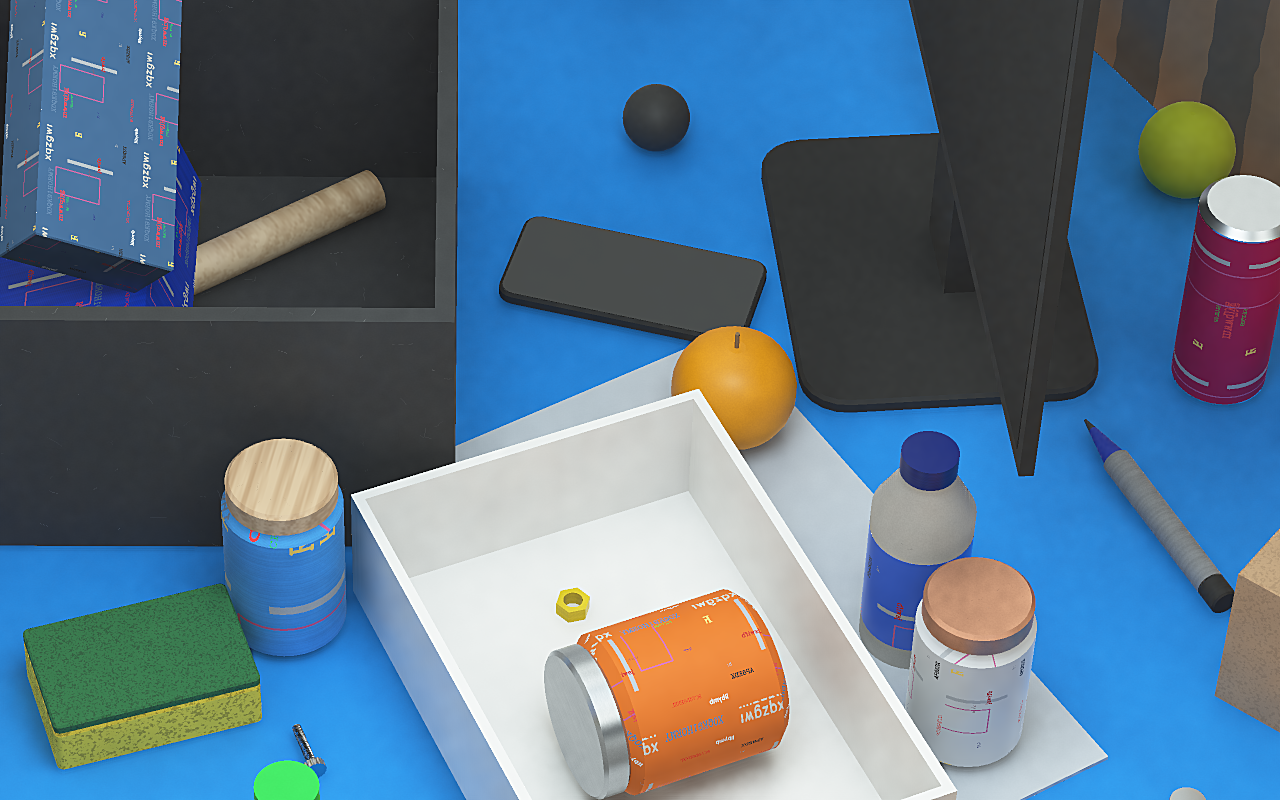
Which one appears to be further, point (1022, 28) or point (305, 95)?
point (305, 95)

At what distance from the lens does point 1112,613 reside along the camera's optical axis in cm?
228.8

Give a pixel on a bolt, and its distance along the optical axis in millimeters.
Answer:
(308, 753), 2193 millimeters

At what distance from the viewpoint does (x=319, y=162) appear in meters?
2.49

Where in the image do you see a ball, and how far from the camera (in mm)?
(1186,149), 2478 mm

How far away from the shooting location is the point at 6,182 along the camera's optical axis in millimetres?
2269

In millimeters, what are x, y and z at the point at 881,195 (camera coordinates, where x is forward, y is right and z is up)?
(2498, 141, 119)

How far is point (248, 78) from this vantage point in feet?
8.02

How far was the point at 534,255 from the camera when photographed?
2.45 metres

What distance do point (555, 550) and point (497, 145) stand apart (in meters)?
0.33

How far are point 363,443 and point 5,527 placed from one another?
0.665 ft

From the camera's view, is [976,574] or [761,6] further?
[761,6]

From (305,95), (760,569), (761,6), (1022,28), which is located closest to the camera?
(1022,28)

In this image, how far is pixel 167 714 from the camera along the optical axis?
218.6 centimetres

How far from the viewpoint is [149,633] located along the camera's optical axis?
2.21m

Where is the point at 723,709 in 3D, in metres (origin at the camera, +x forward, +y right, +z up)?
(2.140, 0.042, -0.155)

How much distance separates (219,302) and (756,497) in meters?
0.37

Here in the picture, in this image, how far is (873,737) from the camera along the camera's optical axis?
2.17 meters

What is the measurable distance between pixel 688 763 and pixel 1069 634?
0.815ft
